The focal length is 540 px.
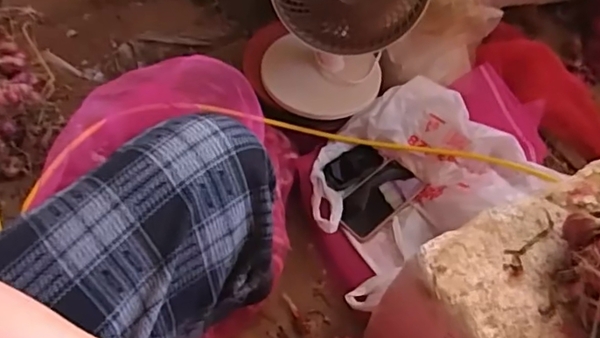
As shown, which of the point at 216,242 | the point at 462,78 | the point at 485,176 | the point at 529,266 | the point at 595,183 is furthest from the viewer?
the point at 462,78

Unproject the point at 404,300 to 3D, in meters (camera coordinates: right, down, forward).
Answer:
(0.120, 0.152, 0.623)

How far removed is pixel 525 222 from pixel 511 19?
2.992 feet

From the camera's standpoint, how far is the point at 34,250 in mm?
398

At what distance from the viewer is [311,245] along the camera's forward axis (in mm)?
914

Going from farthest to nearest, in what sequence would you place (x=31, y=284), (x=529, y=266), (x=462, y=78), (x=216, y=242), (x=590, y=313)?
(x=462, y=78) > (x=529, y=266) > (x=590, y=313) > (x=216, y=242) > (x=31, y=284)

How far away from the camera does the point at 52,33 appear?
1258 millimetres

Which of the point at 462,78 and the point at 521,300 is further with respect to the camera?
the point at 462,78

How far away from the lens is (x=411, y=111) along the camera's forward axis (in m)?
0.96

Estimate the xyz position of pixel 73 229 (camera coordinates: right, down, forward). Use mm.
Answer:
(-170, 45, 408)

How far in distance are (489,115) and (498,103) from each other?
31mm

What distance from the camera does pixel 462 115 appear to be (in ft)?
3.07

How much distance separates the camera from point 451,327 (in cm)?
55.6

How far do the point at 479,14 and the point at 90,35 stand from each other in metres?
0.85

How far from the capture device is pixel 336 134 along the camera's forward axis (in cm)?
95.8

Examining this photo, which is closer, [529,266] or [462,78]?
[529,266]

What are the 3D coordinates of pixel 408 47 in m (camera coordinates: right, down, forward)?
(0.195, -0.220, 0.980)

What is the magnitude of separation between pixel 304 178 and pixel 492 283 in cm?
42.1

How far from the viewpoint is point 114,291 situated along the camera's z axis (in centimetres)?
40.5

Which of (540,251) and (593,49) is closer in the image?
(540,251)

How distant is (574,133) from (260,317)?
760mm

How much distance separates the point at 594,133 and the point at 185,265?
3.258 feet

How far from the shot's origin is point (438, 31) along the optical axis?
96.2cm
